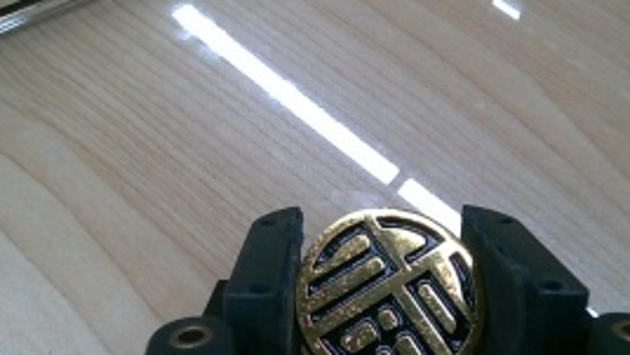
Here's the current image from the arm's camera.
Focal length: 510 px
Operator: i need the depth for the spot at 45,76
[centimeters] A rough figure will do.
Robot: The camera is 14 cm from the spot at 45,76.
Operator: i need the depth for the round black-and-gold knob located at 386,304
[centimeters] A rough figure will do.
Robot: The camera is 8 cm from the round black-and-gold knob located at 386,304.
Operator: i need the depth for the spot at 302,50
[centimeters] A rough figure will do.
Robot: The camera is 15 cm from the spot at 302,50.
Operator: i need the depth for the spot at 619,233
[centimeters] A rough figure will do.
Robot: The camera is 12 cm from the spot at 619,233.
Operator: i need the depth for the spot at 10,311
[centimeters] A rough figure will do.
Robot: The camera is 12 cm from the spot at 10,311.
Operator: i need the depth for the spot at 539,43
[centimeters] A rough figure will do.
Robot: The camera is 15 cm from the spot at 539,43.
